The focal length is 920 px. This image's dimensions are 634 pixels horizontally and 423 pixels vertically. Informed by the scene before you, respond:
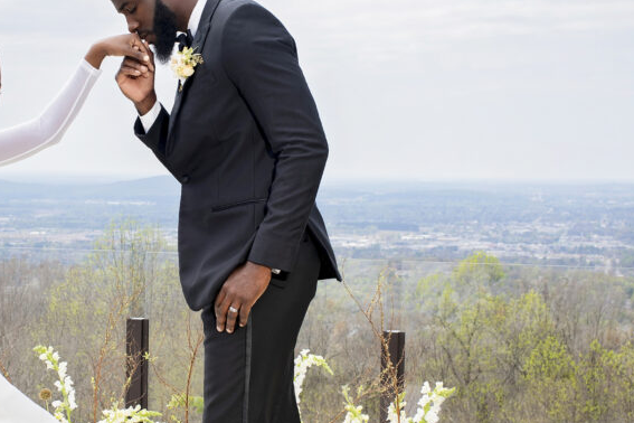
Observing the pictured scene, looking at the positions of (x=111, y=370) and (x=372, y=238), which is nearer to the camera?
(x=111, y=370)

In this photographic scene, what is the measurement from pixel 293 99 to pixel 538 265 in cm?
339

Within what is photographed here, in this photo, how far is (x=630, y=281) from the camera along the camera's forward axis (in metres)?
4.98

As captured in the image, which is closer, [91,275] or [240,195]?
[240,195]

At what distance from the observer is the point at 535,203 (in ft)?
101

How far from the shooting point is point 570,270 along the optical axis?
16.6ft

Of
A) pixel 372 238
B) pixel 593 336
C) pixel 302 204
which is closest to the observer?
pixel 302 204

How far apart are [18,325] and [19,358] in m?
0.21

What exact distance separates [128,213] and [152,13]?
3762 mm

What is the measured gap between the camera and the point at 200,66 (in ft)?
6.80

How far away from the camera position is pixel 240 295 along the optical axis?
79.1 inches

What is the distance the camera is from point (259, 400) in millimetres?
2085

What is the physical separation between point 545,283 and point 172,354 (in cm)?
208

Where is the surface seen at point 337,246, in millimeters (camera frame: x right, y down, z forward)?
(125, 222, 5898)

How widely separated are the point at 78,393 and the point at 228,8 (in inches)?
152

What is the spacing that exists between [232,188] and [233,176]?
0.03 metres

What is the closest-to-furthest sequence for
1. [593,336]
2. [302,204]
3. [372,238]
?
[302,204] → [593,336] → [372,238]

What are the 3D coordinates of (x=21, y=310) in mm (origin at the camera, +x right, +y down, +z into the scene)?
(-1750, 587, 5392)

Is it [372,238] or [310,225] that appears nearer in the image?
[310,225]

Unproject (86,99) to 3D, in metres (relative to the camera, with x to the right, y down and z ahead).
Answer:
(-0.61, -0.30, 2.41)

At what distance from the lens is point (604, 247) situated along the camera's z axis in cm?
2239

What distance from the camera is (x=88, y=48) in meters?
2.29

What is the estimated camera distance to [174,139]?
215 cm
